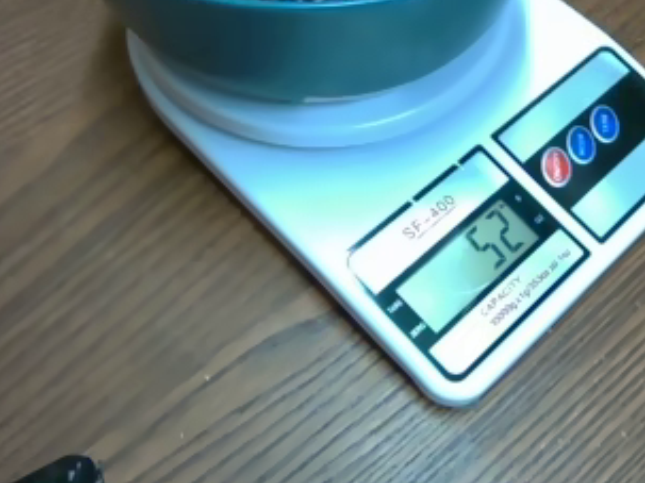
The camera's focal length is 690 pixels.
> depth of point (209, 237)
Around 259 mm
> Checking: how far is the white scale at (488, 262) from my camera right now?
Around 226 mm
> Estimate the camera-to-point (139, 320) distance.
Around 246 mm
